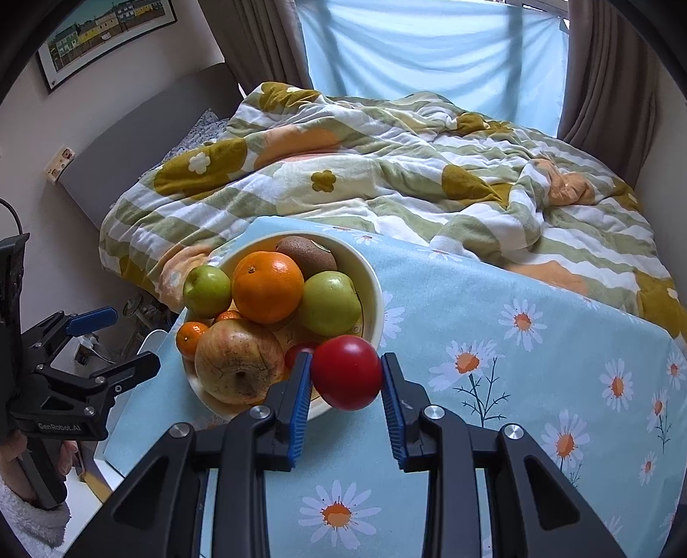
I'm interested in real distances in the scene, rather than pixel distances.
need distance the point at [373, 87] to the point at [161, 355]
about 148.4 centimeters
how much further is the point at [373, 87] than the point at [545, 165] from the cam
about 60.3 centimeters
How far is the point at [342, 443] from me, looking through this camera?
about 18.9 centimeters
